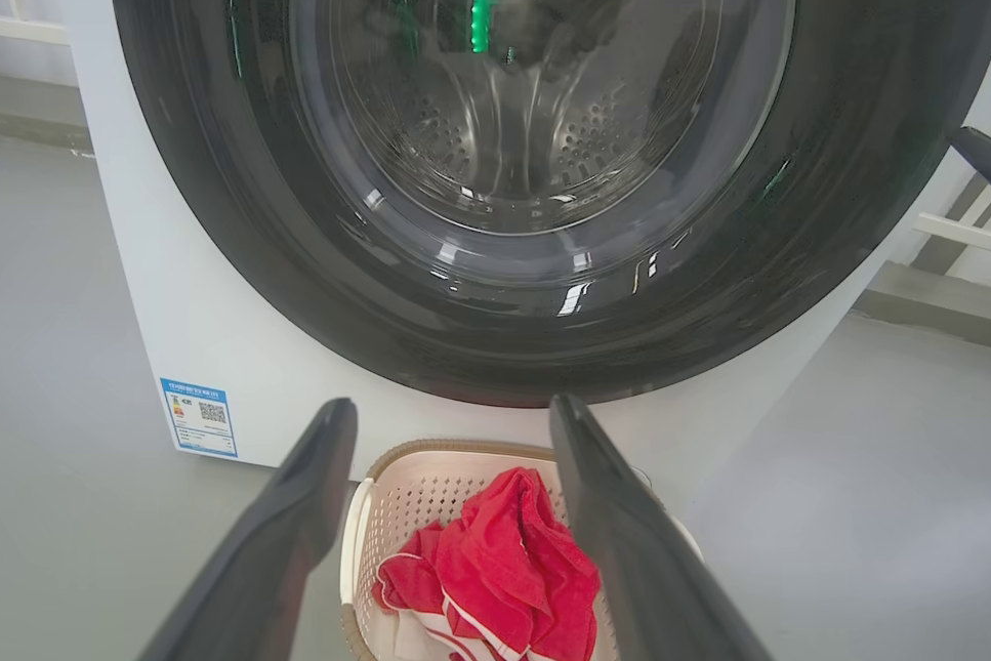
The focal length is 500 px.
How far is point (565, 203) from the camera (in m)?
0.398
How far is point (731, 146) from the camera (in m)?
0.327
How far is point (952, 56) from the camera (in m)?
0.249
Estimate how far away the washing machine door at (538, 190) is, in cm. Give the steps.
True size: about 49.3 cm
Edge pixels: (179, 190), (920, 190)
Size in the image = 920 - 179 = 741 px
Depth = focal length * true size / size in the image = 500 * 49.3 / 741 = 33.3 cm
